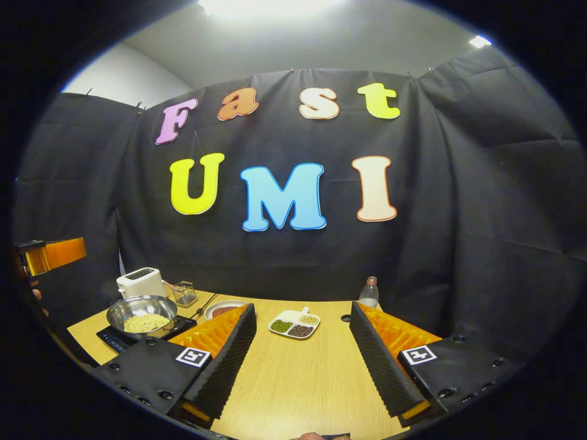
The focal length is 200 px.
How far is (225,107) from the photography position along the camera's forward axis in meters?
0.810

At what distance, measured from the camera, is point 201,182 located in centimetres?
83.5

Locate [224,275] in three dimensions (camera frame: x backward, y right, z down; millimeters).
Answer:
(-840, -326, 289)

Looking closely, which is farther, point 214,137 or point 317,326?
point 214,137

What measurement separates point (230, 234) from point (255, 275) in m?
0.232

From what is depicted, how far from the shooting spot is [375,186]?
2.411 ft

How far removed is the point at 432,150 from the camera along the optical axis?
669mm

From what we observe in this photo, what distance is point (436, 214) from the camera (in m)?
0.665

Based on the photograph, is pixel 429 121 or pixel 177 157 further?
pixel 177 157

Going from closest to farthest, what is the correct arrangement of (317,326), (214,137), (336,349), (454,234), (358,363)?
(358,363)
(336,349)
(317,326)
(454,234)
(214,137)

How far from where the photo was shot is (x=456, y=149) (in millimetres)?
580

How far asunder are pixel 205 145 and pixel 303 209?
596 millimetres

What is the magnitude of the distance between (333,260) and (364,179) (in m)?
0.394

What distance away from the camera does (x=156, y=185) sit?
34.24 inches

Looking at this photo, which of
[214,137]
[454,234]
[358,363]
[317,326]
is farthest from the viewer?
[214,137]

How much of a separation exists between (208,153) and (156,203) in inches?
16.78

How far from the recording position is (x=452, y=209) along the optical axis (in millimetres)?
641

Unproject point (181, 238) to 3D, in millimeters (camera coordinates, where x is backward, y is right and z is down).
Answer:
(-862, -561, 101)

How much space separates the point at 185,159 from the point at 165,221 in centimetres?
37.3

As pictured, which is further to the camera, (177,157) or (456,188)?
(177,157)

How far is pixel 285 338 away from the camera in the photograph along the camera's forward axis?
0.514 meters

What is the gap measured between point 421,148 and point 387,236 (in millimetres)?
482

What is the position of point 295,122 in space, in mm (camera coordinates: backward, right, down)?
(-773, 5, -491)
